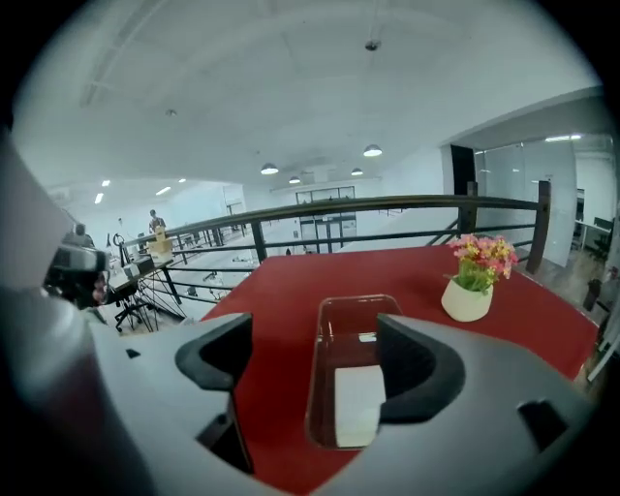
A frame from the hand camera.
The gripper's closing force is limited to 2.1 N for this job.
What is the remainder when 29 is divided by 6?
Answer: 5
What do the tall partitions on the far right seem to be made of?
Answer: Glass
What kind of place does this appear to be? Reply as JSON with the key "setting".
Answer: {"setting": "indoor office or workspace"}
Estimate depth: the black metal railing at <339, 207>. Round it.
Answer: approx. 81 centimeters
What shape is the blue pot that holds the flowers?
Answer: The pot is white rather than blue, and it is rounded.
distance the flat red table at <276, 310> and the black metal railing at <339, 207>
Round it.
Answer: approx. 63 centimeters
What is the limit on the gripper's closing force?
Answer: 2.1 N
